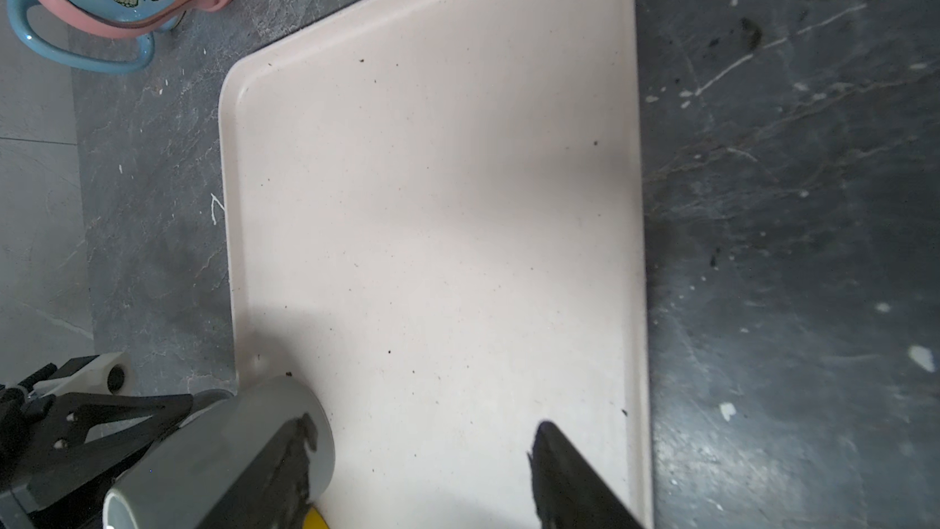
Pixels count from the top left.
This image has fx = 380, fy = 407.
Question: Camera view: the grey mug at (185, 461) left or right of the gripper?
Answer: Left

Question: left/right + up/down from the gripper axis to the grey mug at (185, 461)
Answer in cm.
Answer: Left 12.2 cm, down 10.8 cm

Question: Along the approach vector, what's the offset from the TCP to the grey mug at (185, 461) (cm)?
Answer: 6.5 cm

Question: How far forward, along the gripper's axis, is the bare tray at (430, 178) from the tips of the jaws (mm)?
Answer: 120 mm

